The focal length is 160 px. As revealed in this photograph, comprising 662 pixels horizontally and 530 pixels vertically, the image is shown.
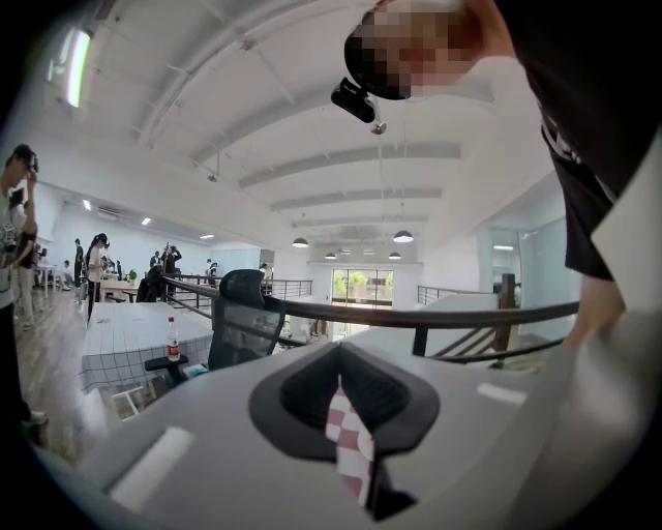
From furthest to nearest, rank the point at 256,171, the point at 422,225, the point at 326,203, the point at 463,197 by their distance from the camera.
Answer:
the point at 422,225
the point at 326,203
the point at 256,171
the point at 463,197

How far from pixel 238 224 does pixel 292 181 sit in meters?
1.955

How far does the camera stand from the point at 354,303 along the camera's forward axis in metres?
5.964

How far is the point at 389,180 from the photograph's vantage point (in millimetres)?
3536

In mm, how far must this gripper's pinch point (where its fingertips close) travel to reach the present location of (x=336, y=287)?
6182

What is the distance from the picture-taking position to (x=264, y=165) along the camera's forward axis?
3.138m

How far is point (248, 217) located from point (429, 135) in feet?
16.235

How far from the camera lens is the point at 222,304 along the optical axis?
2.521 feet

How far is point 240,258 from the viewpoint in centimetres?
486.3

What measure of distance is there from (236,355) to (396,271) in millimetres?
5784

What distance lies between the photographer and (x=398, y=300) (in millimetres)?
5538

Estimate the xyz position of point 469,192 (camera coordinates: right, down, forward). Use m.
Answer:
(2.721, -1.500, 2.428)

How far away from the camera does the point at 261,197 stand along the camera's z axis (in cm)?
448.8

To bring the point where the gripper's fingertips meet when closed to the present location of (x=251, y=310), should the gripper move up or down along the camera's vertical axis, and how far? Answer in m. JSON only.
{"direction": "down", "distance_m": 0.166}

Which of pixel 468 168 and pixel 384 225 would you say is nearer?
pixel 468 168

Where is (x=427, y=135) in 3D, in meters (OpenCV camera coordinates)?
(1.649, -2.336, 2.061)

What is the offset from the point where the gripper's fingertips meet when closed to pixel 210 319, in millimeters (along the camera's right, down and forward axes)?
(-1034, 390, 936)

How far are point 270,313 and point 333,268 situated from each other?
5.725m

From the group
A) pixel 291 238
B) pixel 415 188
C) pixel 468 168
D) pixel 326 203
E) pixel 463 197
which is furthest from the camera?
pixel 291 238

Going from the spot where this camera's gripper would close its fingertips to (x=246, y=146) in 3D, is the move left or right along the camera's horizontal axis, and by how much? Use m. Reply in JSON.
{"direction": "left", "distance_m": 1.802}

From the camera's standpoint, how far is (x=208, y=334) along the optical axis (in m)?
0.778

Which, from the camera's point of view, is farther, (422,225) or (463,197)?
(422,225)

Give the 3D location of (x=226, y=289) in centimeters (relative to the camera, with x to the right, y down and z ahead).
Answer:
(-58.1, 12.7, 72.7)

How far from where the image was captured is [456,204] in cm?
303.5

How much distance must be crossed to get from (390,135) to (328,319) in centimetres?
317.7

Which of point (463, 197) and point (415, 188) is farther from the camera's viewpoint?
point (415, 188)

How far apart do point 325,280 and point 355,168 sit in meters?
4.328
